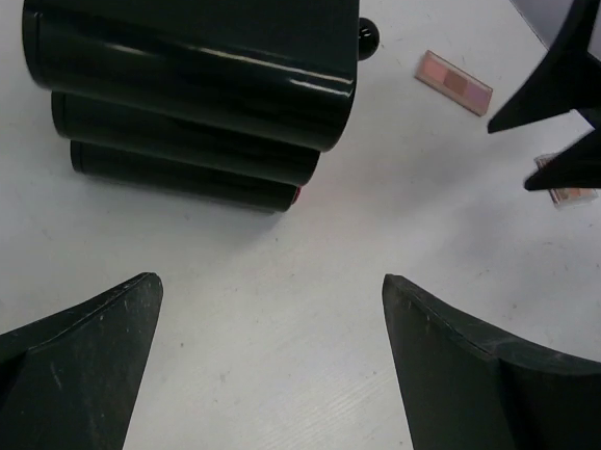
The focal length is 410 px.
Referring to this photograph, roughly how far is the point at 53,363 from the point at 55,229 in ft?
1.03

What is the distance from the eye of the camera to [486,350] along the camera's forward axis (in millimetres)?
80

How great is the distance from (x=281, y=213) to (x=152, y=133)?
162mm

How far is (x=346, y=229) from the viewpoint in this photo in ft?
1.42

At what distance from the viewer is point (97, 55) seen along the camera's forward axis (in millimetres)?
227

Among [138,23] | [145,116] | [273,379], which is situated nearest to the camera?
[138,23]

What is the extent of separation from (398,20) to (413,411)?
0.57 m

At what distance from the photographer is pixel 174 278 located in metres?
0.36

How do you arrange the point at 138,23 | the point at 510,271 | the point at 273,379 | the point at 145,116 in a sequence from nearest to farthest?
the point at 138,23
the point at 145,116
the point at 273,379
the point at 510,271

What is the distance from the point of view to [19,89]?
0.38 meters

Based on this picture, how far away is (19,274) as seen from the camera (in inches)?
12.79

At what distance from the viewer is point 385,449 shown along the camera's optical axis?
0.36 metres

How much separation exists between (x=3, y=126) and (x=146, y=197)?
0.14 metres

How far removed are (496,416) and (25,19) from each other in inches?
10.65

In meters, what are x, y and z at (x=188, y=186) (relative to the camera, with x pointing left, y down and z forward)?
(0.097, -0.033, 0.353)

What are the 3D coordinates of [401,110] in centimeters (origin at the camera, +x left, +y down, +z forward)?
(-12.4, -14.0, 51.1)

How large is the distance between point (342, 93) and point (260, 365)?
23.8 centimetres

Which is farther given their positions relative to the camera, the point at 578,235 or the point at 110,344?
the point at 578,235

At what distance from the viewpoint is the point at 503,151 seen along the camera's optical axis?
539 mm

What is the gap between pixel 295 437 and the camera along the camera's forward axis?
0.35 meters

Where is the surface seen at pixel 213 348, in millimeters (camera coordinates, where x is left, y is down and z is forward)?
(76, 108, 351)

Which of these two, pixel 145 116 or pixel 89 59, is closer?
pixel 89 59

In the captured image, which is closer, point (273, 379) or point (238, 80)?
point (238, 80)
